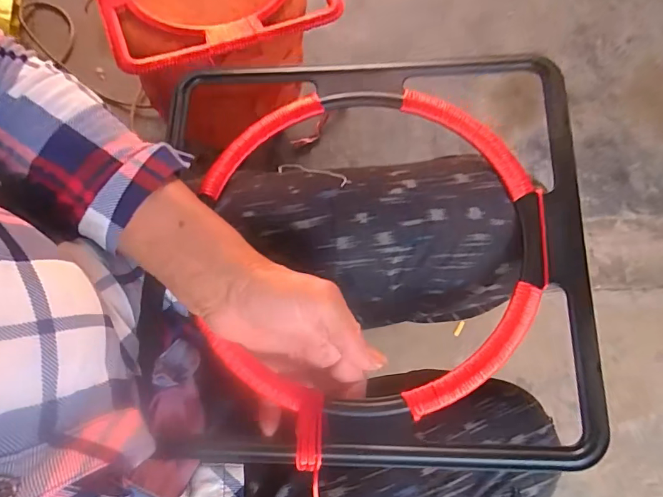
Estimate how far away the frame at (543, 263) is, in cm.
33.0
